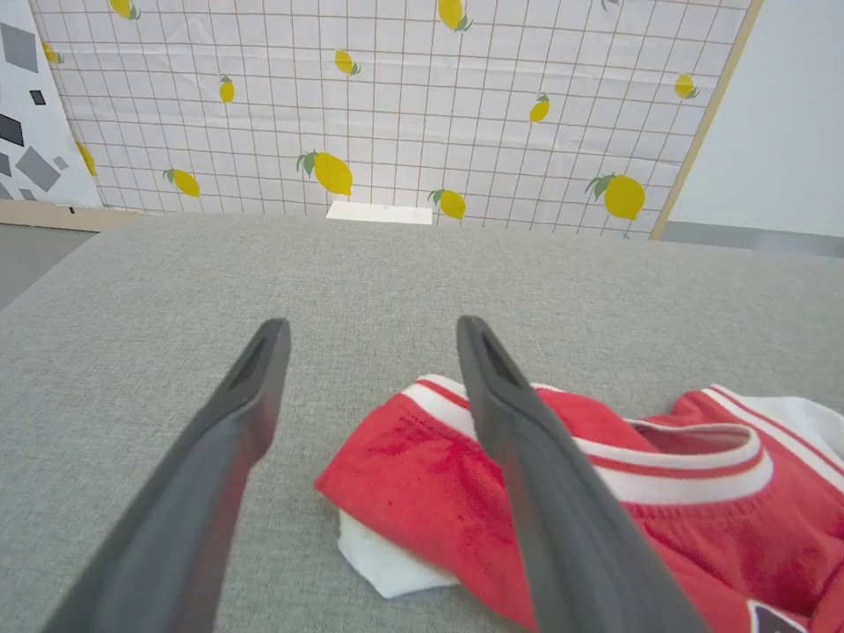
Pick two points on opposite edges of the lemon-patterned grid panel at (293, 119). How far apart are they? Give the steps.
Real size ≈ 125.5 cm
Edge pixels: (68, 119), (709, 119)
Size in the image = 709 - 68 = 641 px
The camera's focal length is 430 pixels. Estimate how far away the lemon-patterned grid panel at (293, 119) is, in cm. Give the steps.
Distance = focal length × real size / size in the image = 430 × 125.5 / 641 = 84.2 cm
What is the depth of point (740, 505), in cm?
14.1
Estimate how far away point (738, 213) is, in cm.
100.6
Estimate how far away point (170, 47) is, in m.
0.786
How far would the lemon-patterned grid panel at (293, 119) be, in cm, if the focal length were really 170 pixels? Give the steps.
Distance = focal length × real size / size in the image = 170 × 125.5 / 641 = 33.3 cm
